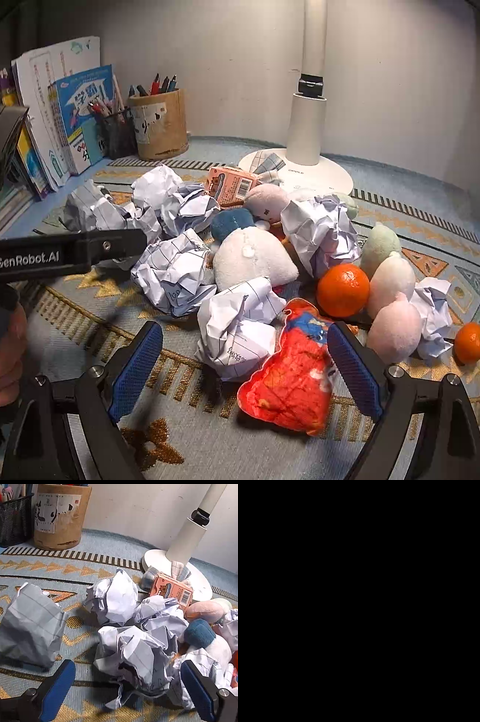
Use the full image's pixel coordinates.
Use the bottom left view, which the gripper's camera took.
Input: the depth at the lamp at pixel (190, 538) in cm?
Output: 25
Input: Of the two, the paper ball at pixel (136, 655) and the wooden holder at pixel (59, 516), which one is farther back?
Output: wooden holder
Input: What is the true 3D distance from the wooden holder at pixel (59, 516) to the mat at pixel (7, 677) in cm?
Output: 23
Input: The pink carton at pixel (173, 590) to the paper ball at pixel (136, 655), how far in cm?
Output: 13
